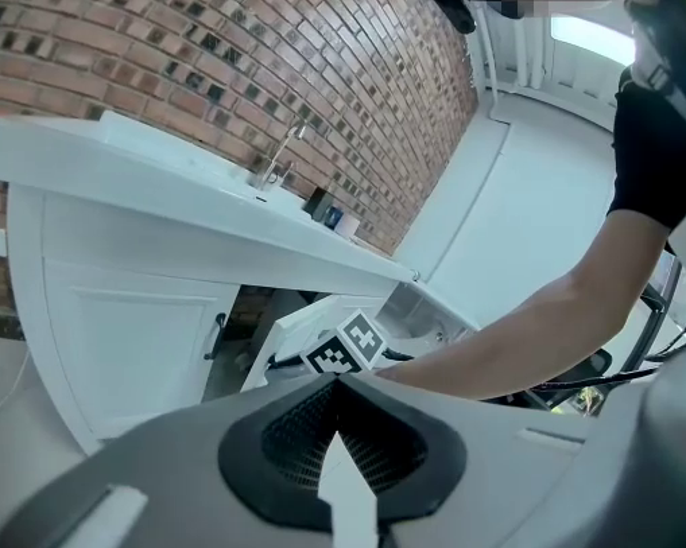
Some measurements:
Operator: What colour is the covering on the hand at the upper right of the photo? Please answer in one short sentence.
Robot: The covering on the hand is black.
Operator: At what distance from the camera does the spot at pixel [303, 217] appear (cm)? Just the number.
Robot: 75.1
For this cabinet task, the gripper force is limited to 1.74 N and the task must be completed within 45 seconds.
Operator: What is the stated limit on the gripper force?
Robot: 1.74 N
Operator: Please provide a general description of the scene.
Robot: The photo shows an indoor area with a white counter and cabinets set against a patterned brick wall, with a metal tap and a few small items along the counter. A person's bare forearm extends in from the right, and square black-and-white markers are visible near a cabinet opening. The view is strongly tilted and distorted by a wide-angle lens.
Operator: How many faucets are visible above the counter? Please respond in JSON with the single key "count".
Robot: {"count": 1}
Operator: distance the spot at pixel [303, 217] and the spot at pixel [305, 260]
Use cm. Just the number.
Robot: 42.2
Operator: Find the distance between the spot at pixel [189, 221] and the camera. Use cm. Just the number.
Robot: 17.7
